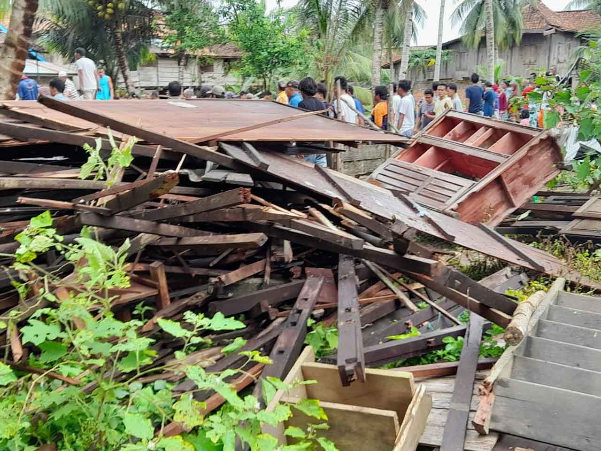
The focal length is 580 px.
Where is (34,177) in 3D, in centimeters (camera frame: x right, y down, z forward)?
(-181, -32, 393)

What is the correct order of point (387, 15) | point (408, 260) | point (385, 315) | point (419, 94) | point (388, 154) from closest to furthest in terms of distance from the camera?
1. point (408, 260)
2. point (385, 315)
3. point (388, 154)
4. point (387, 15)
5. point (419, 94)

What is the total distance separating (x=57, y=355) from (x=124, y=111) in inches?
121

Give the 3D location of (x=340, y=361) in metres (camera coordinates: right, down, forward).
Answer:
(0.23, 0.78, 3.33)

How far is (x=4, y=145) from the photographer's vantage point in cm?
418

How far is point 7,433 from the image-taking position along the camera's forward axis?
252 cm

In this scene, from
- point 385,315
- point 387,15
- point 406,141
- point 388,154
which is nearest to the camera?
point 385,315

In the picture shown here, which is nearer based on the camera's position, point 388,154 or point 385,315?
point 385,315

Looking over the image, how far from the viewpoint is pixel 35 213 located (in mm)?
4117

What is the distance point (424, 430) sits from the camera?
3432 millimetres

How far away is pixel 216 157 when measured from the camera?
4.24 meters

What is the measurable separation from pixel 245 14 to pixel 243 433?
15428 millimetres

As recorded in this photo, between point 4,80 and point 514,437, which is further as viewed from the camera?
point 4,80

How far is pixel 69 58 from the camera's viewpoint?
22.8 m

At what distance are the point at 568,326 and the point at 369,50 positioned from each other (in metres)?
30.9

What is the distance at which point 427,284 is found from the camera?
14.1ft

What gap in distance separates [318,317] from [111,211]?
1.80 m

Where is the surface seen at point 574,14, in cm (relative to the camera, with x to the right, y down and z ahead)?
(1597, -1230, 3378)

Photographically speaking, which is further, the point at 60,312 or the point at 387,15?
the point at 387,15

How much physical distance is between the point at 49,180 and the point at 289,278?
6.37 feet

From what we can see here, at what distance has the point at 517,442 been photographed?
3.18m

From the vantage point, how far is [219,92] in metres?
12.0

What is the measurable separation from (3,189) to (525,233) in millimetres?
6154
